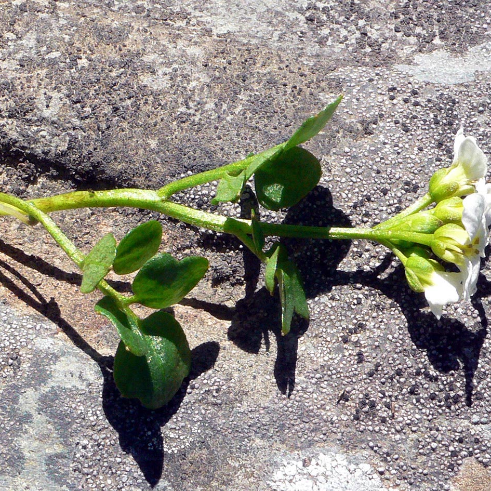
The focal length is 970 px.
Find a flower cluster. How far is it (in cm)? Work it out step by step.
Position in the image: (449, 229)
Endpoints: (430, 310), (474, 138)
Span in the image = √((474 - 430)² + (310 - 138)²) = 178 px
Actual span ≈ 2.0 cm
Depth = focal length · actual span / span in the image = 970 · 2.0 / 178 = 10.9 cm
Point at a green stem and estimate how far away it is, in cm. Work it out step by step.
Position in the image: (211, 219)
Endpoints: (33, 200), (430, 243)
Span in the image = √((430 - 33)² + (243 - 200)²) = 399 px
Actual span ≈ 4.9 cm
Depth = focal length · actual span / span in the image = 970 · 4.9 / 399 = 11.9 cm
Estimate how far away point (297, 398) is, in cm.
11.8
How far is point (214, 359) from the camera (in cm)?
12.1
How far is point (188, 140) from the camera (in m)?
0.13
